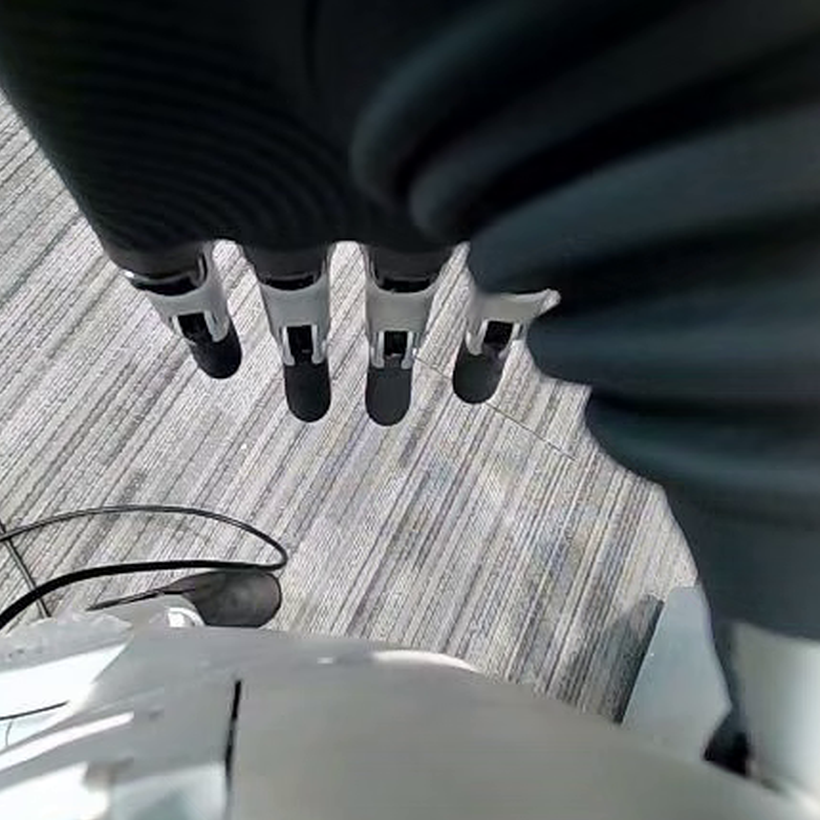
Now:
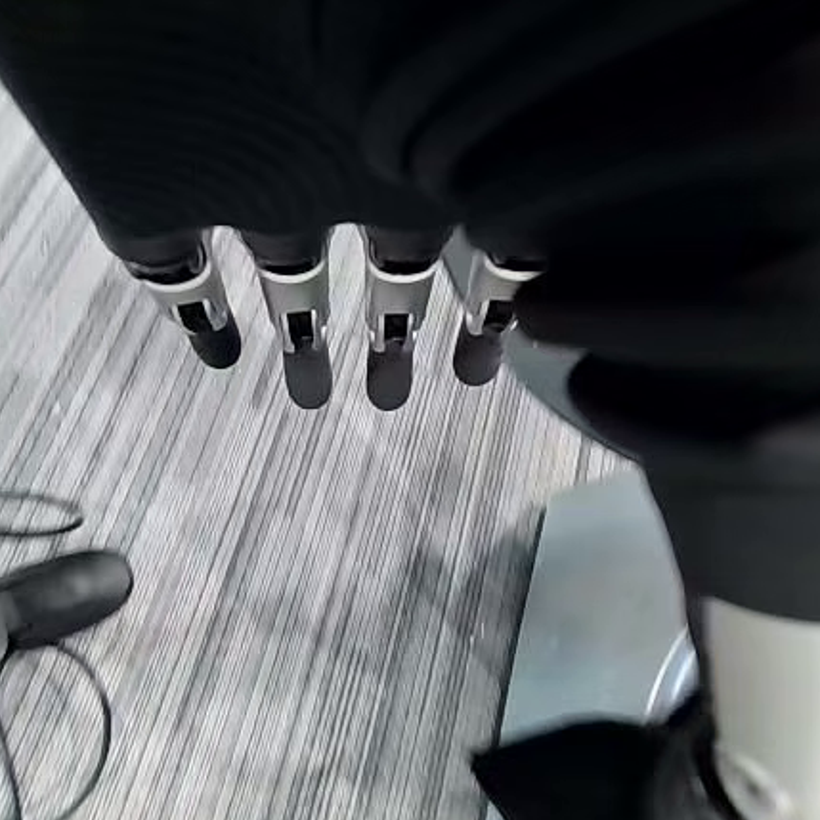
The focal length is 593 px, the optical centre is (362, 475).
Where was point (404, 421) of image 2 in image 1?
[533, 497]
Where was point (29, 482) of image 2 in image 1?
[214, 504]
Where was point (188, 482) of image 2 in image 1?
[336, 524]
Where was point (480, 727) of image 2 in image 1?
hidden
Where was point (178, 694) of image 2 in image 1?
hidden
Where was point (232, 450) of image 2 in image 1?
[377, 501]
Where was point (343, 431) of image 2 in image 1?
[475, 498]
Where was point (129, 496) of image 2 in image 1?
[288, 527]
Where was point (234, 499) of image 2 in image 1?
[372, 545]
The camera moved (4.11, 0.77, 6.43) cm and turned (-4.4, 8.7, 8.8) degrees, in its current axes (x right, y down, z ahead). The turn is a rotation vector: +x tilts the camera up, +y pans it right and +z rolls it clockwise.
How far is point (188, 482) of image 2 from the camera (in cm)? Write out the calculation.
Same point in image 1: (336, 524)
Lens distortion: small
With the camera's turn undone = (336, 524) rotated by (4.4, -8.7, -8.8) degrees = (250, 489)
Parallax in x = 250 - 188 = 62 px
Pixels from centre = 250 - 362 = -112 px
Depth = (focal length × move right - pixels from centre × move ahead) / parallax = (593 × 4.11 - (-112) × 6.43) / 62 = (2437.23 - (-720.16)) / 62 = 3157.39 / 62 = 50.9 cm
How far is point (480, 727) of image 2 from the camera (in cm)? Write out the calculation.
Same point in image 1: hidden, so can't triangulate
Depth ≈ 57.2 cm
